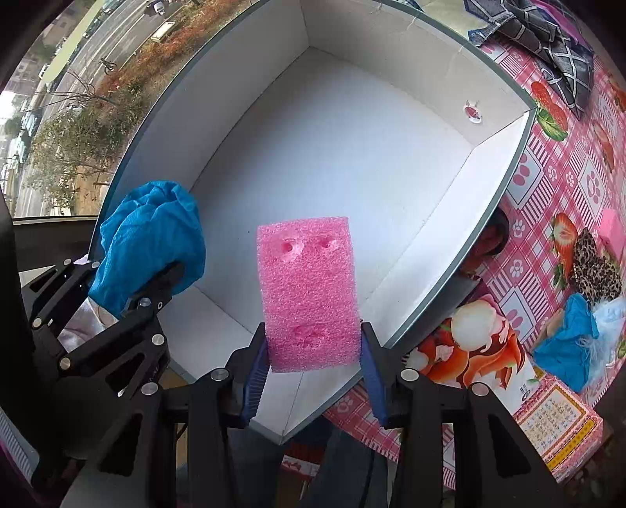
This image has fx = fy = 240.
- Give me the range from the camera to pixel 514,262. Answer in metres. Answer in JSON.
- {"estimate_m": 0.178}
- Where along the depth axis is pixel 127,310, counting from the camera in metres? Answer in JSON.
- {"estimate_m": 0.091}
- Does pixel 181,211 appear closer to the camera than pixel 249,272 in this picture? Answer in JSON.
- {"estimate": true}
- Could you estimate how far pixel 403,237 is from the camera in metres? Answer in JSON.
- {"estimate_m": 0.189}
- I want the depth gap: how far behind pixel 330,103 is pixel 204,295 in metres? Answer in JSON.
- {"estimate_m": 0.036}
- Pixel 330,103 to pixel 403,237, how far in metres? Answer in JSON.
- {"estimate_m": 0.137}
